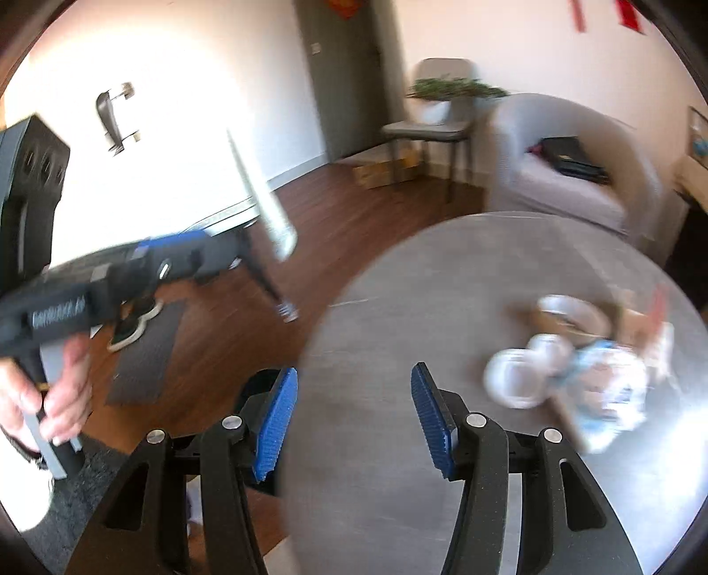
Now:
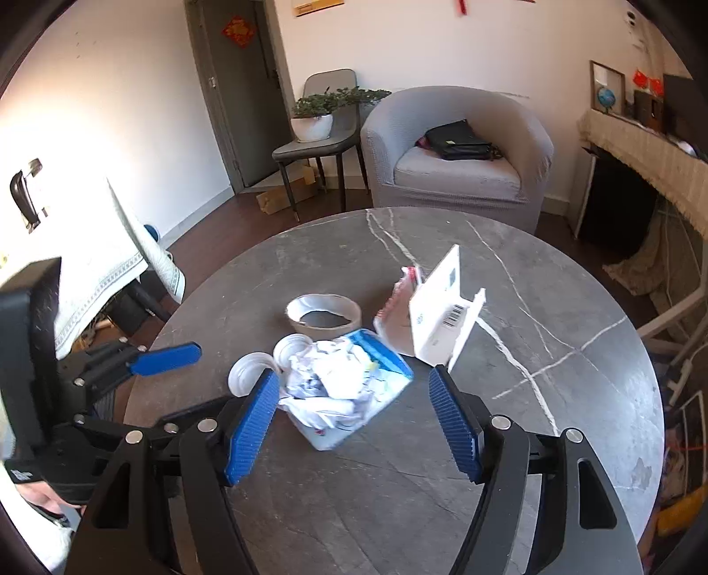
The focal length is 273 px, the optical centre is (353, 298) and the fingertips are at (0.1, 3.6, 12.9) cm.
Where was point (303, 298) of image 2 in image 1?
[554, 298]
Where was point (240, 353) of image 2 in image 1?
[483, 345]
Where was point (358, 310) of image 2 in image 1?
[598, 320]
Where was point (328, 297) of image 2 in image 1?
[576, 302]
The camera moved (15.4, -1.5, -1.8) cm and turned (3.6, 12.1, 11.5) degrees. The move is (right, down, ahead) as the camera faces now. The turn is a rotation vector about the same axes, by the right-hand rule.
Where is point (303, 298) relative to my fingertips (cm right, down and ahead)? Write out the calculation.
In image 1: (554, 298)
Lens distortion: too large to triangulate
Depth by eye: about 21.7 cm
Right of the camera = (x - centre x) * depth / focal length = (303 - 353) * 21.7 / 273 = -4.0 cm
Down from the camera = (y - centre y) * depth / focal length = (298 - 298) * 21.7 / 273 = 0.0 cm
From the fingertips = (right, down, depth) - fingertips = (-4.0, 0.0, 21.7) - (0.1, 3.6, 12.9) = (-4.1, -3.6, 8.8) cm
Is that point where the fingertips would close? no
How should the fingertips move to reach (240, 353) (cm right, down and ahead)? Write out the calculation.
In image 1: (483, 345)
Lens distortion: too large to triangulate
Depth by eye: about 20.9 cm
Right of the camera: about -9.4 cm
Down from the camera: about 4.6 cm
From the fingertips = (right, down, depth) - fingertips = (-9.4, 4.6, 20.9) - (0.1, 3.6, 12.9) = (-9.5, 1.0, 8.0) cm
Is that point where the fingertips would close? no
